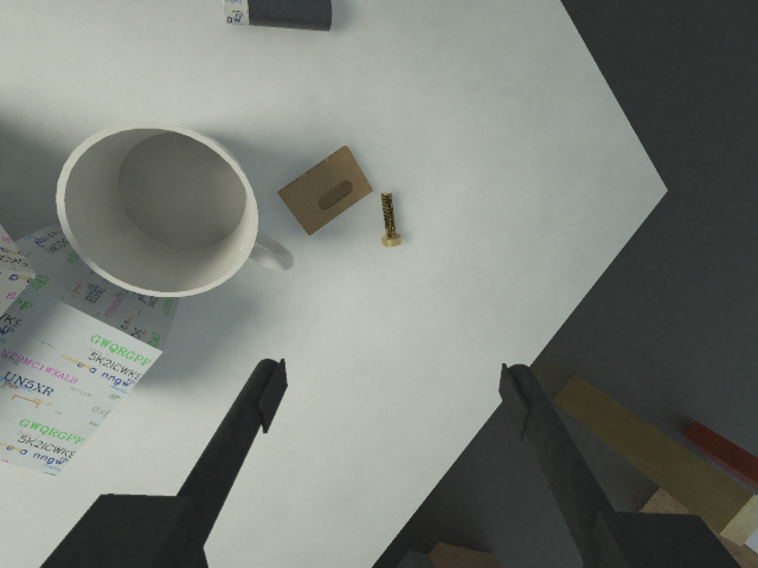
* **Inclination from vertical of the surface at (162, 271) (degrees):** 0 degrees
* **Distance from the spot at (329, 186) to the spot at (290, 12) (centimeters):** 11.8 centimetres
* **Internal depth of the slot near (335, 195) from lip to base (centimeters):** 0.6 centimetres
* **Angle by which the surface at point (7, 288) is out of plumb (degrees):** 46 degrees
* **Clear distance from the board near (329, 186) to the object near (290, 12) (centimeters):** 7.8 centimetres
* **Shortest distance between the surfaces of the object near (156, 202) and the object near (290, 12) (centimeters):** 7.3 centimetres
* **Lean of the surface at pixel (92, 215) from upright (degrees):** 0 degrees
